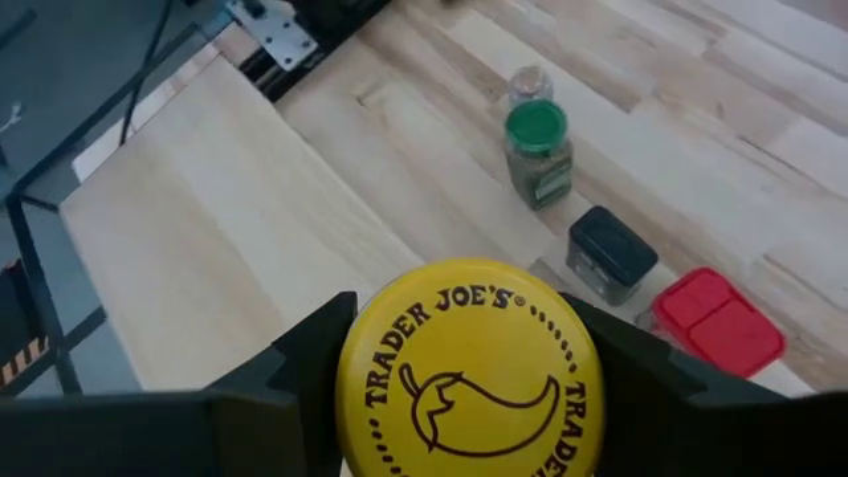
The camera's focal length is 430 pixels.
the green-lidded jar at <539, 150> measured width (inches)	2
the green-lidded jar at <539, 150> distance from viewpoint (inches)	12
